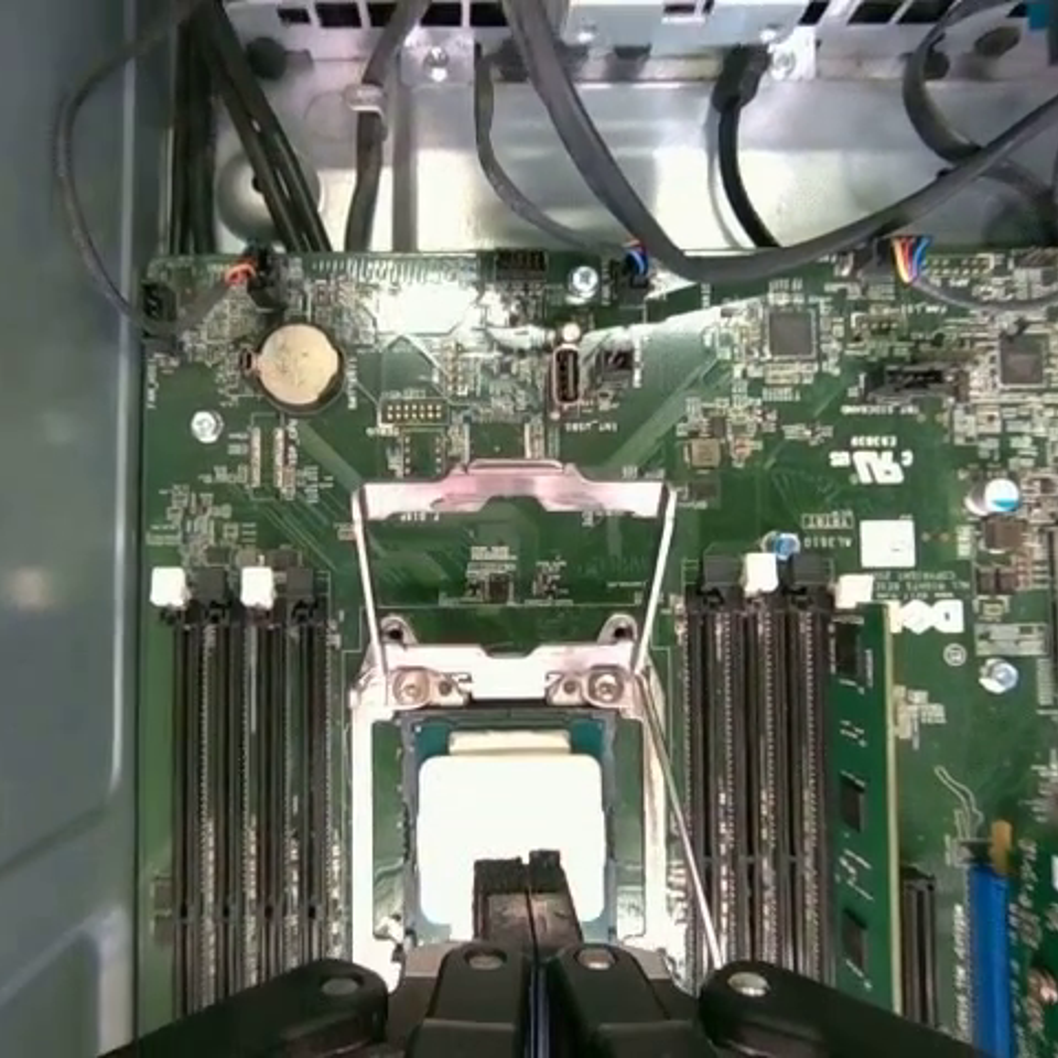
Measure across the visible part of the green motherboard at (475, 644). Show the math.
True size ≈ 22.5 cm
Edges: (139, 636), (1055, 659)
Size in pixels = √((1055 − 139)² + (659 − 636)²) = 916 px
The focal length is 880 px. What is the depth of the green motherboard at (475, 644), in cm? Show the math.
Distance from the camera = focal length × true size ÷ size in pixels = 880 × 22.5 ÷ 916 = 21.6 cm
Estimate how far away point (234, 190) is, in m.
0.237
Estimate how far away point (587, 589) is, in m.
0.215
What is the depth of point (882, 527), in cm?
21.5
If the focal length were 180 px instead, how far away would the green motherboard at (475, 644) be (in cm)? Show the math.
Distance from the camera = focal length × true size ÷ size in pixels = 180 × 22.5 ÷ 916 = 4.4 cm
